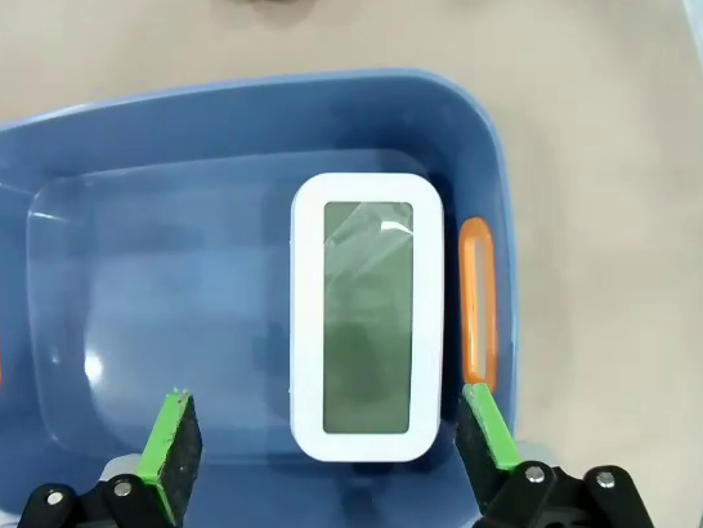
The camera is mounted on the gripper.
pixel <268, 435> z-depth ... 263mm.
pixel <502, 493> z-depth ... 88mm.
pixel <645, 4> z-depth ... 288mm.
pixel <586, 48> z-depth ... 284mm.
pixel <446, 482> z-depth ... 220mm.
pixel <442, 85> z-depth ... 176mm.
